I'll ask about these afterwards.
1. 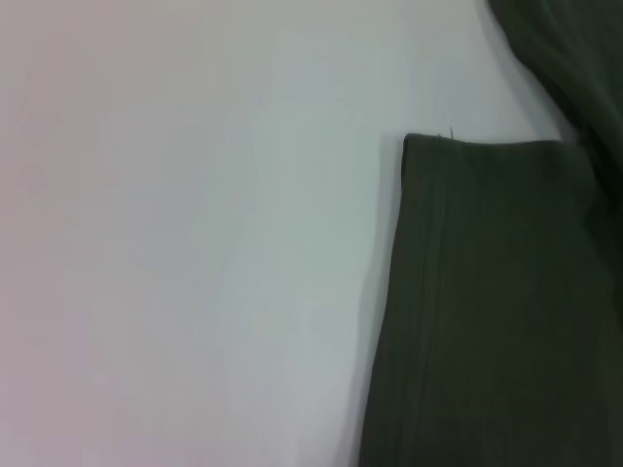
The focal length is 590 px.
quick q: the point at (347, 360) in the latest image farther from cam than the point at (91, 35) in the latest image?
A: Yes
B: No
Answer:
B: No
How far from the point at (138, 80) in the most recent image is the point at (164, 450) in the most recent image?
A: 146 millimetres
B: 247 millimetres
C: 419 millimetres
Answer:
A: 146 millimetres
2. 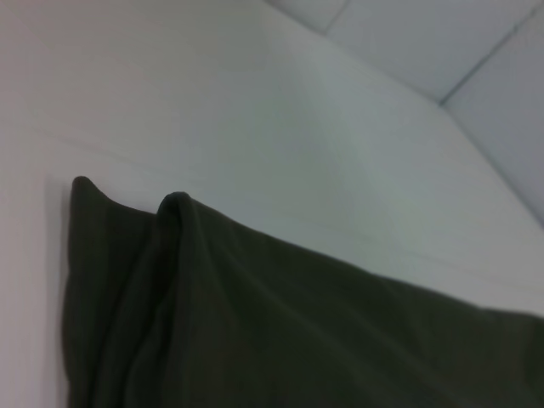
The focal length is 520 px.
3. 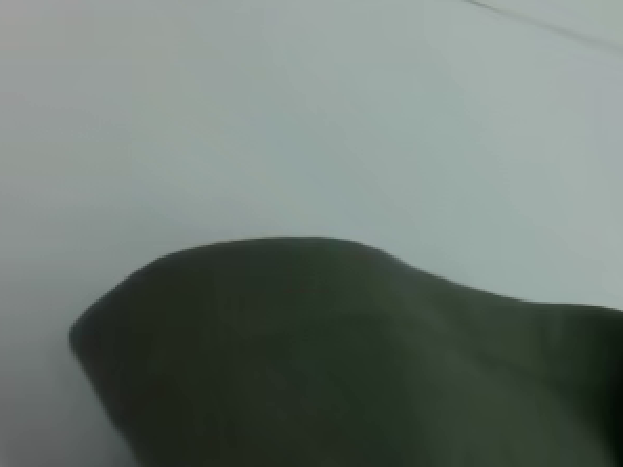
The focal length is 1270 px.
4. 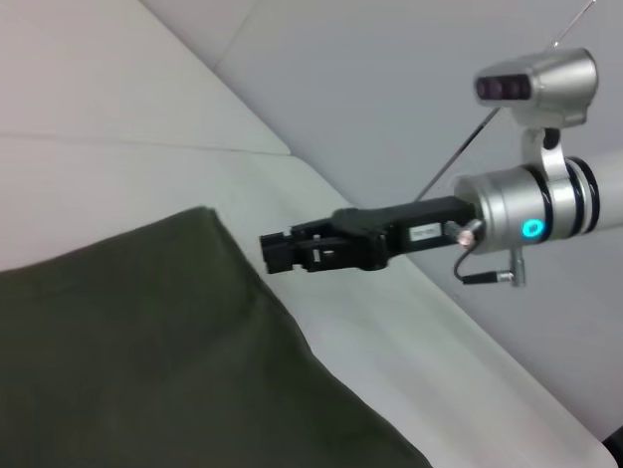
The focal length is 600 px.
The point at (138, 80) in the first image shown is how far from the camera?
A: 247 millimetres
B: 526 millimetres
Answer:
A: 247 millimetres
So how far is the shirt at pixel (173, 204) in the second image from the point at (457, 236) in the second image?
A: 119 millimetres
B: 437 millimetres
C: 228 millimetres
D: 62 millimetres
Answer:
B: 437 millimetres
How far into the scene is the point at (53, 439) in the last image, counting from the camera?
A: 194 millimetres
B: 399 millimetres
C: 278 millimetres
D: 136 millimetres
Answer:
C: 278 millimetres
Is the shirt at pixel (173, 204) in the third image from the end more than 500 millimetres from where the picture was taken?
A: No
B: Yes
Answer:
A: No
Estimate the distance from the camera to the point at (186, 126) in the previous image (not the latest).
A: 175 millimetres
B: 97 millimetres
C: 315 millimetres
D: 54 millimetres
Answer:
C: 315 millimetres
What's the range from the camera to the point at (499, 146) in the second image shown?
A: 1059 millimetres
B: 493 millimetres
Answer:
A: 1059 millimetres
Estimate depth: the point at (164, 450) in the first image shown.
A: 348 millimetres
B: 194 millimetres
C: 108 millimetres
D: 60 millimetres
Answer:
B: 194 millimetres
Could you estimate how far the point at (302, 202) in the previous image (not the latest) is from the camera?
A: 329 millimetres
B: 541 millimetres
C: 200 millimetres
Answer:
A: 329 millimetres
